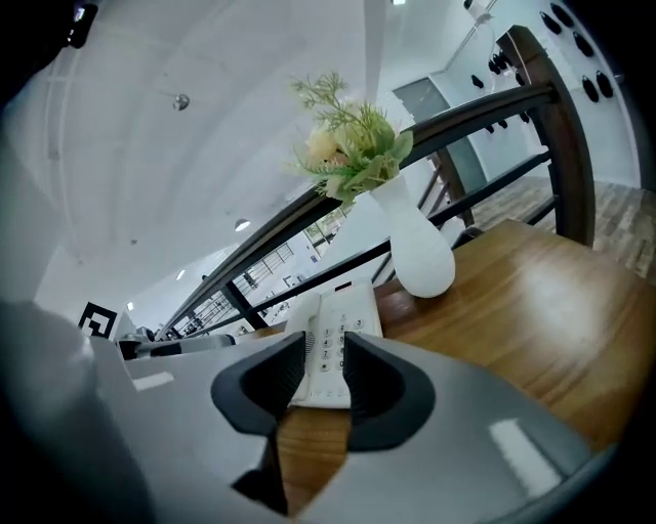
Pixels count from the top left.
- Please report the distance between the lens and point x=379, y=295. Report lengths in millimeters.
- Depth: 352 millimeters.
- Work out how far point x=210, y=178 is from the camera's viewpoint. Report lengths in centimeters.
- I'd say 316.2 centimeters.
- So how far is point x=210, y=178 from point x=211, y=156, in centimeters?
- Around 64.9 centimeters.
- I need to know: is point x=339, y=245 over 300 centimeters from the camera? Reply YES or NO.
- NO
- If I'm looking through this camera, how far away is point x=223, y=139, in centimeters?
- 255.9 centimeters.
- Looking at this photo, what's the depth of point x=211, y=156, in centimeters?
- About 269.1 centimeters from the camera.
